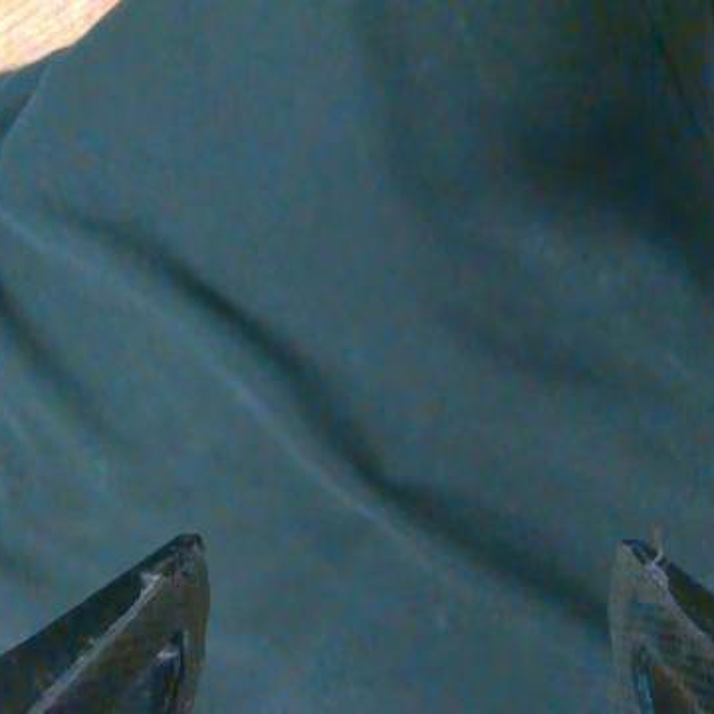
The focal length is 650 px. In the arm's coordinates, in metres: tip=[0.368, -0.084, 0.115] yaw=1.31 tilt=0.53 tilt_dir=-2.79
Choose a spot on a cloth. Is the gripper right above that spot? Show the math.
Cloth: at (361, 286)
Going straight down, the gripper lands at: (532, 459)
Gap right in the image: about -0.062 m
Gap up in the image: about 0.059 m
Image right, in the arm's axes = (cos(yaw), sin(yaw)) = (cos(1.31), sin(1.31)) = (0.258, 0.966)
Image up, in the arm's axes = (-sin(yaw), cos(yaw)) = (-0.966, 0.258)
Move = gap right * image right + gap up * image up = -0.062 * (0.258, 0.966) + 0.059 * (-0.966, 0.258) = (-0.073, -0.045) m
Target = tip + move = (0.368, -0.084) + (-0.073, -0.045) = (0.295, -0.129) m
Length of the move = sqrt((-0.073)^2 + (-0.045)^2) = 0.086 m
Lined up (within 0.02 m)? 0.086 >= 0.02, so no
